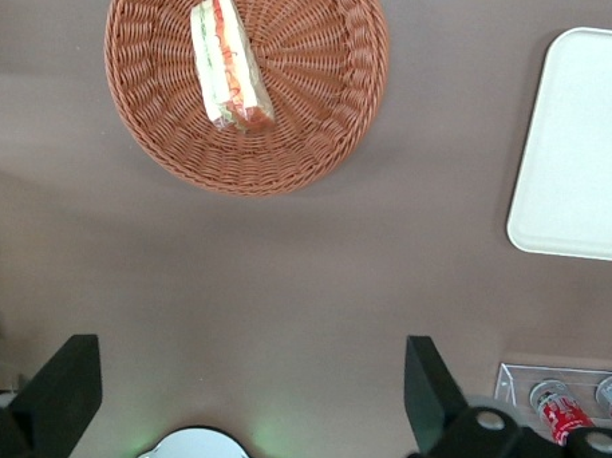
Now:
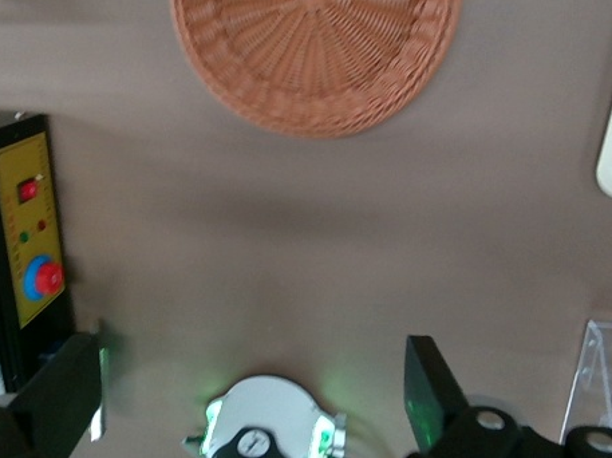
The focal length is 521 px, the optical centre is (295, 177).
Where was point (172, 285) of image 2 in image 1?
[99, 339]
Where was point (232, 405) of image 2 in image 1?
out of view
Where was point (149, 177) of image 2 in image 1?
[77, 229]
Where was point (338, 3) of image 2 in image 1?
[272, 67]
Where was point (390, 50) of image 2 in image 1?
[321, 113]
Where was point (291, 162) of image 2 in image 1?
[224, 216]
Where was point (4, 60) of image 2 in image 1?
out of view
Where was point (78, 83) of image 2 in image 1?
[3, 133]
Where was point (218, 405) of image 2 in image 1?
out of view
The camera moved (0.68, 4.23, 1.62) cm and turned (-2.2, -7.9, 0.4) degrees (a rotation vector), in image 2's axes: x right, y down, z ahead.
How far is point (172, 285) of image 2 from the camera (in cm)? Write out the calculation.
Same point in image 1: (99, 339)
Lens distortion: small
Corrected for the turn = (99, 339) rotated by (2.2, 7.9, -0.4) degrees = (180, 312)
Shift in y = 312 - 285 = 27 px
Pixels from centre = 312 - 177 = 135 px
Depth = (focal length * move down - pixels from centre * move ahead) / shift = (521 * 4.23 - 135 * 1.62) / 27 = (2203.83 - 218.7) / 27 = 1985.13 / 27 = 73.5 cm
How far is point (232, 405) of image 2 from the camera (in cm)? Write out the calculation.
Same point in image 1: out of view, so can't triangulate
Depth ≈ 70.2 cm
